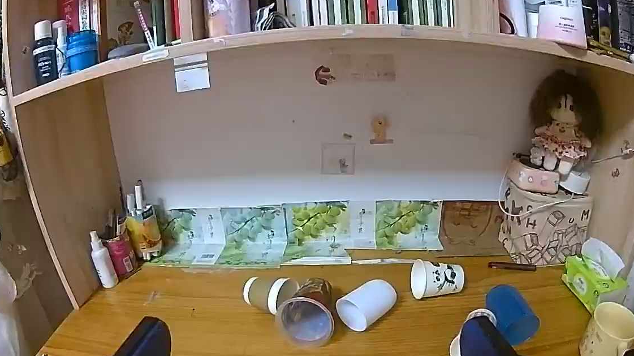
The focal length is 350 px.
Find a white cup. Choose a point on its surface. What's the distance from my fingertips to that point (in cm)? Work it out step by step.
Where the fingertips would meet: pixel (311, 311), depth ≈ 13.1 cm
White cup: pixel (374, 298), depth ≈ 54.9 cm
Forward = object depth - fingertip depth = 54.9 - 13.1 = 41.8 cm
Right of the fingertips ≈ 10.1 cm
Down from the fingertips ≈ 9.1 cm
Distance = sqrt(forward^2 + right^2 + down^2) = sqrt(41.8^2 + 10.1^2 + 9.1^2) = 44.0 cm
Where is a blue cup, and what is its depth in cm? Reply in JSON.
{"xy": [516, 321], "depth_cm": 45.2}
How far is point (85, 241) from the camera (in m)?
0.645
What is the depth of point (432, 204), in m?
0.764
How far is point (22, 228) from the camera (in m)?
0.513
